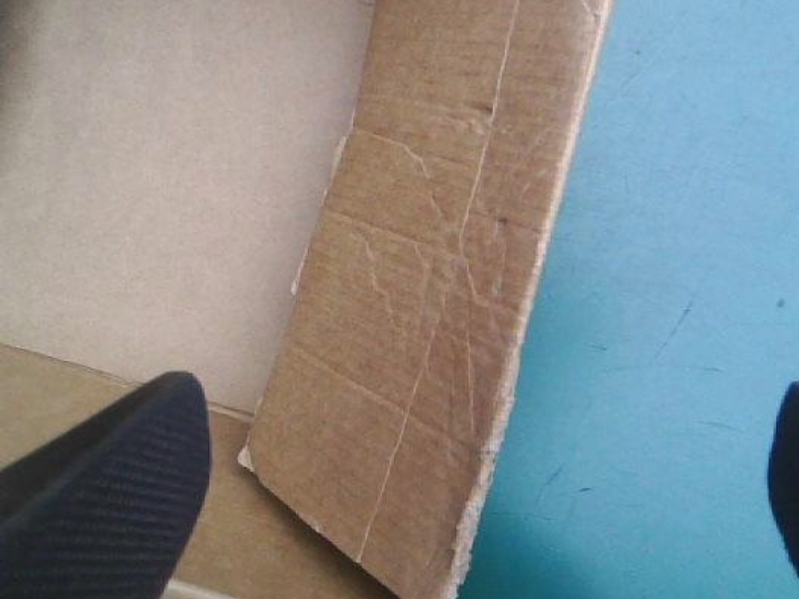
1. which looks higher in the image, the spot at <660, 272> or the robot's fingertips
the spot at <660, 272>
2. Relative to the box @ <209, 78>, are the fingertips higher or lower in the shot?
lower
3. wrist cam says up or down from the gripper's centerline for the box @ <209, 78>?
up
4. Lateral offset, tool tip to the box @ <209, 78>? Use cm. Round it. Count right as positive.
-11
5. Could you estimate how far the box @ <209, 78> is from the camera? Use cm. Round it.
29
